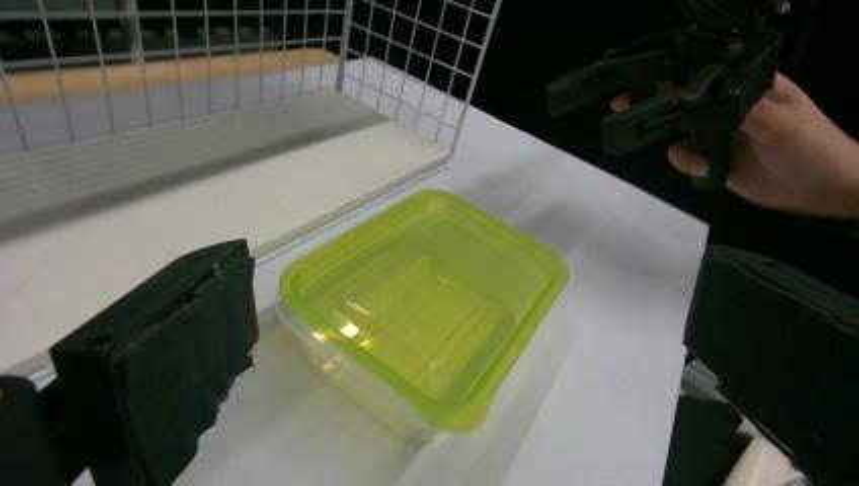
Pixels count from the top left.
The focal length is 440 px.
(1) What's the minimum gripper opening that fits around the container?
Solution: 11.2 cm
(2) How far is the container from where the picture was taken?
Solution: 28.2 cm
